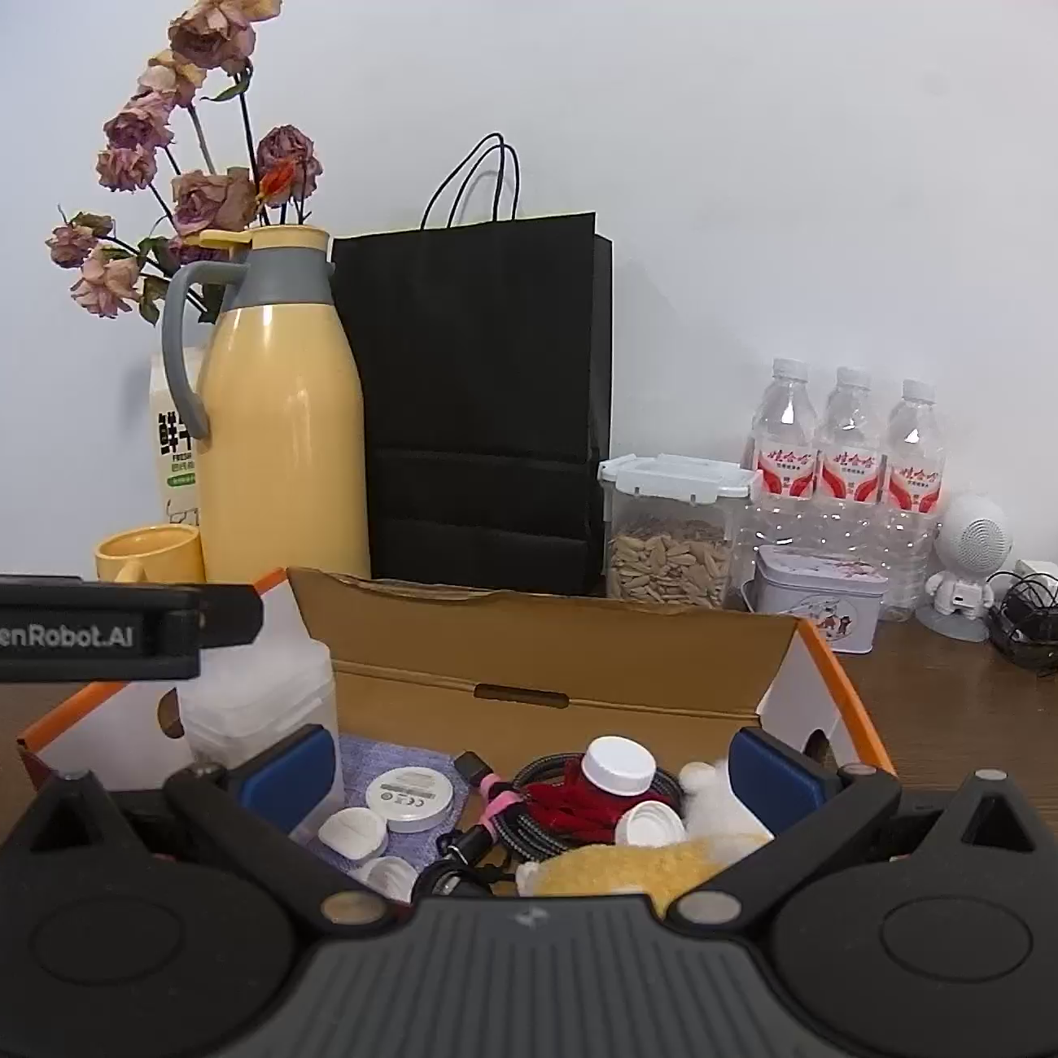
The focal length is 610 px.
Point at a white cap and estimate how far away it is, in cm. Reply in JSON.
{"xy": [619, 770], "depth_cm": 23.2}
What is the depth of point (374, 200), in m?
0.540
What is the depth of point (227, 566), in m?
0.411
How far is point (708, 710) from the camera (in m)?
0.352
